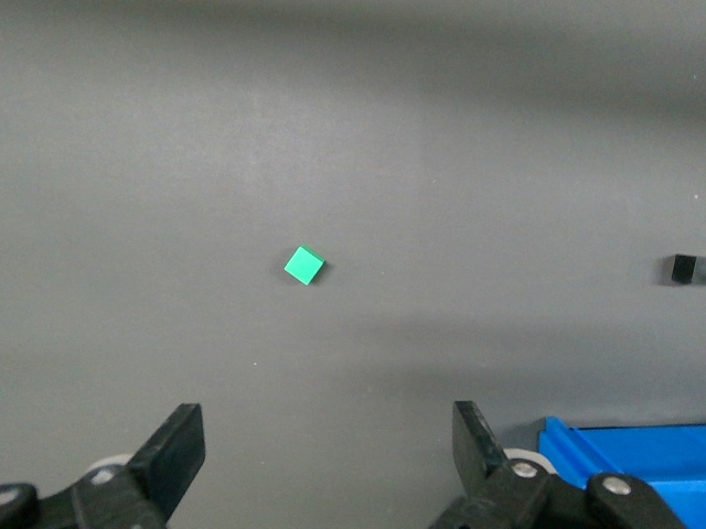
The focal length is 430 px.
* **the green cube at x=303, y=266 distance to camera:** 55.1 cm.
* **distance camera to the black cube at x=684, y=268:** 56.8 cm.
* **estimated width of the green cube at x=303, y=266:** 3.8 cm.
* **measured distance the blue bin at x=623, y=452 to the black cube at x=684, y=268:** 25.6 cm.
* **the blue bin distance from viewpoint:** 53.4 cm.
